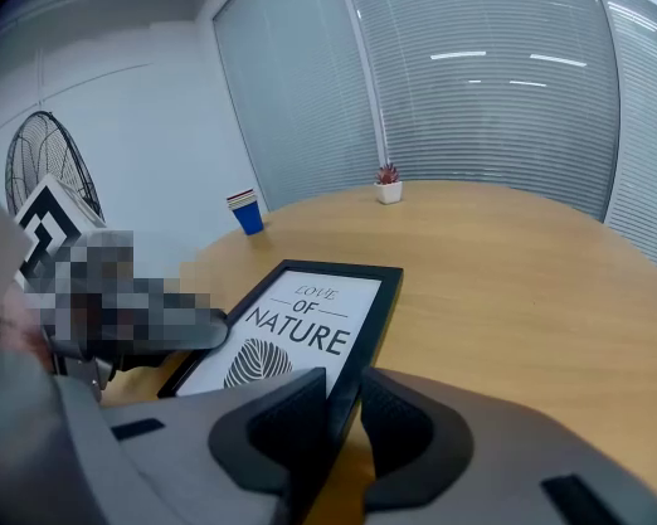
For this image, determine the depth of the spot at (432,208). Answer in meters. 0.359
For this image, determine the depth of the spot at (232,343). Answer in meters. 0.146
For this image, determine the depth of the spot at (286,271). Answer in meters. 0.208
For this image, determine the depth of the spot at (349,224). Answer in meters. 0.367
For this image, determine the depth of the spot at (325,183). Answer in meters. 1.196
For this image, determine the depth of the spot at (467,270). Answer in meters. 0.179
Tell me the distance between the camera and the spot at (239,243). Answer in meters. 0.437
